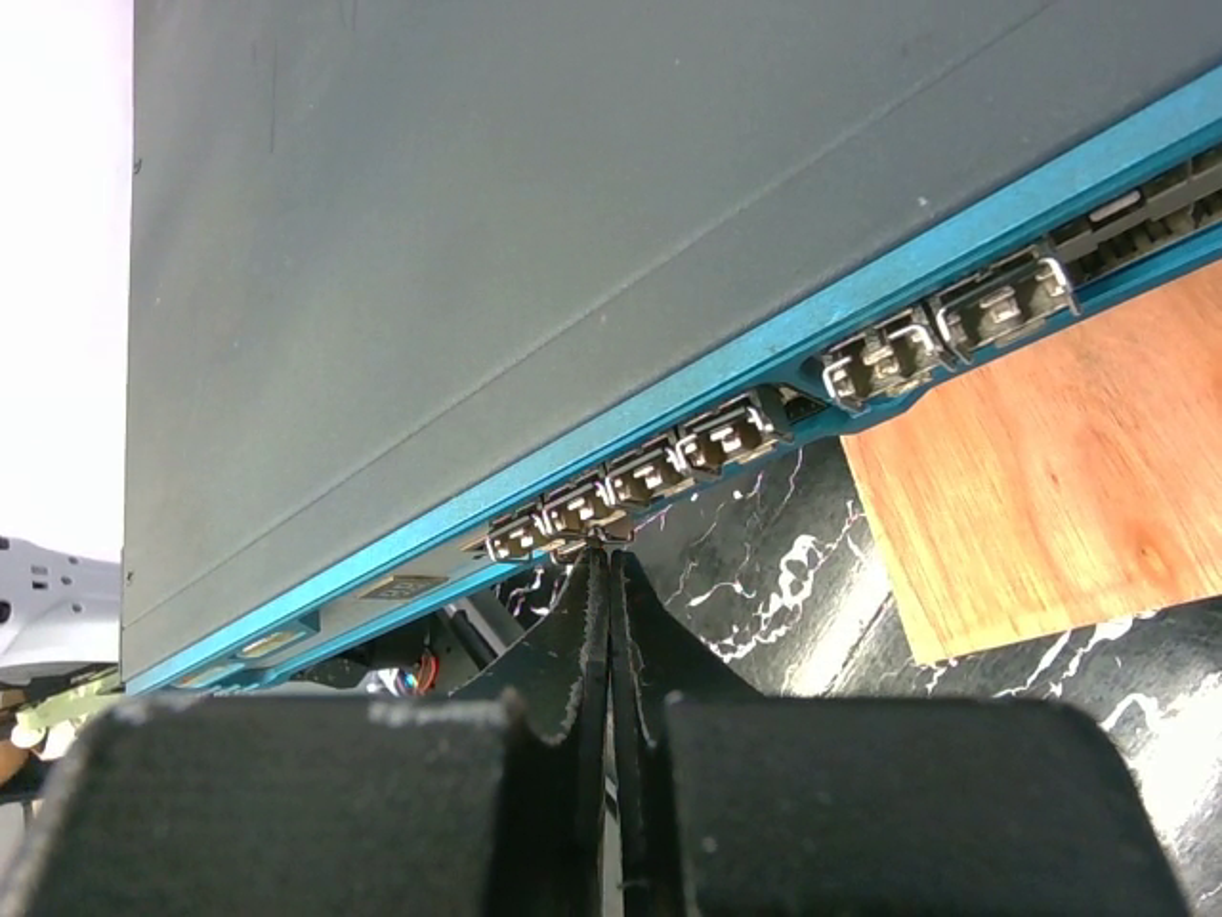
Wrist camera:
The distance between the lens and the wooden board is 33.6 cm.
